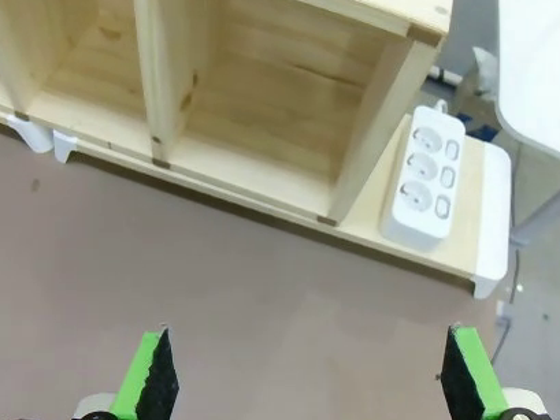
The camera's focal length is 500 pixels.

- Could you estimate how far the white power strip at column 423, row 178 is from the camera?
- roughly 21.1 inches
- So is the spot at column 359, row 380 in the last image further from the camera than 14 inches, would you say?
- yes
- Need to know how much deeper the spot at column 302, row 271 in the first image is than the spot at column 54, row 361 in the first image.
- roughly 3.5 inches
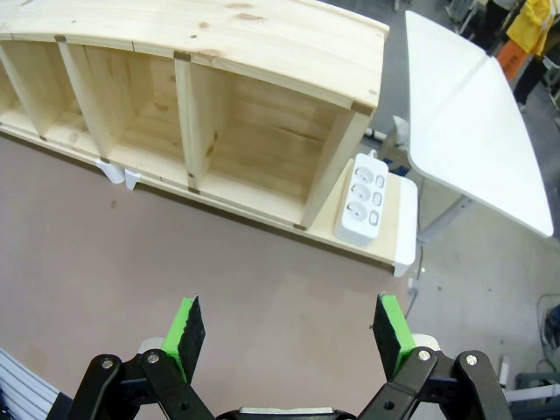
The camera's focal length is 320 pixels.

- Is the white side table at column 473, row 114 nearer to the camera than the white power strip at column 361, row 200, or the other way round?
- the white power strip
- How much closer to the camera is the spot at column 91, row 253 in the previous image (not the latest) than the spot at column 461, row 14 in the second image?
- 125.6 inches
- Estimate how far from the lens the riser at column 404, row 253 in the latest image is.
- roughly 21.6 inches
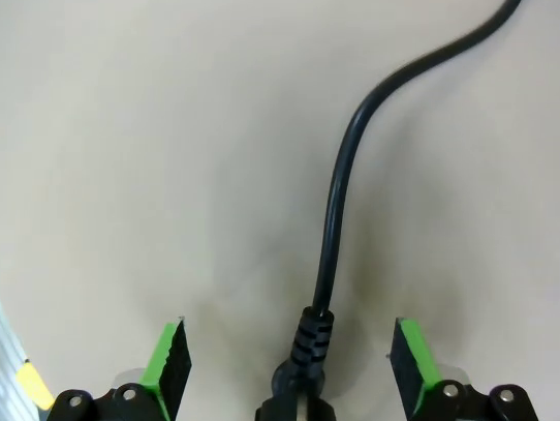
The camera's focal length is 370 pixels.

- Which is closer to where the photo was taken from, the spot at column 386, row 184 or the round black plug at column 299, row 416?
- the round black plug at column 299, row 416
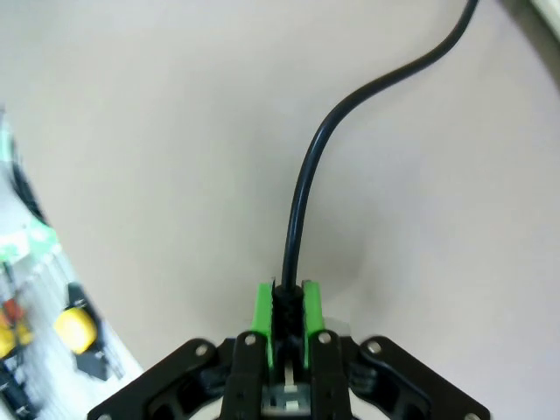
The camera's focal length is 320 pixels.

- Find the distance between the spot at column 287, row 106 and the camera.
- roughly 7.4 inches
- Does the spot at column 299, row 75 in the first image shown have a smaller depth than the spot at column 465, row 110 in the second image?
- yes
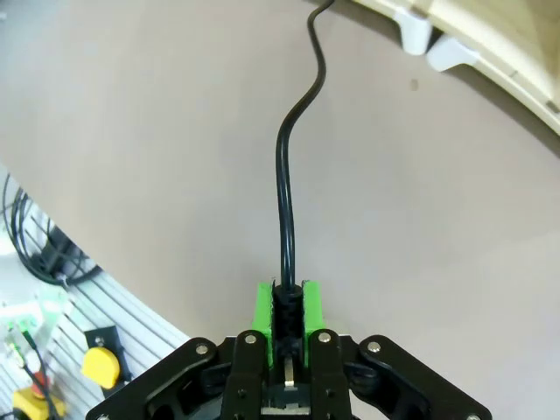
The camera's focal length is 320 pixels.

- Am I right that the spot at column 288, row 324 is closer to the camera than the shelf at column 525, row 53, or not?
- yes
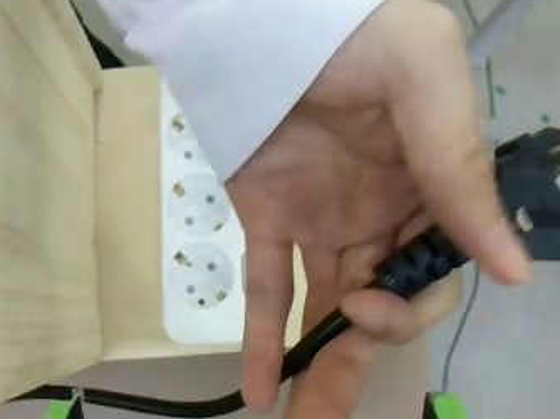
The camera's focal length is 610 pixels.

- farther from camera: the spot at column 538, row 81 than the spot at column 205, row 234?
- yes
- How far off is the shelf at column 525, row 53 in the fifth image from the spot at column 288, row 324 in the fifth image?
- roughly 15.2 inches
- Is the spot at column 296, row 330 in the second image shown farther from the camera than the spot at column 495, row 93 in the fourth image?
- yes
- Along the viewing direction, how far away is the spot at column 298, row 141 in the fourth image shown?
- roughly 7.4 inches
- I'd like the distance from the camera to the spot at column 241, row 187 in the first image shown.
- roughly 20.7 inches
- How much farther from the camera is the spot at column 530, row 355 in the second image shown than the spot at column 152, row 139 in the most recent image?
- 41.7 inches
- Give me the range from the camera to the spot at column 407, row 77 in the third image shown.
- roughly 5.7 inches
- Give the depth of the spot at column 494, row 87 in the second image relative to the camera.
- roughly 45.2 inches
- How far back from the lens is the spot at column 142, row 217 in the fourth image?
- roughly 8.1 inches
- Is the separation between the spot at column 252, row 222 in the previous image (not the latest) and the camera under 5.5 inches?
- no
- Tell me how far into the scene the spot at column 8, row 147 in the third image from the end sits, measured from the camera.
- roughly 13.5 inches
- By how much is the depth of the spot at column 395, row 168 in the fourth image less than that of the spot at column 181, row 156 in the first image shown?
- 13.4 inches
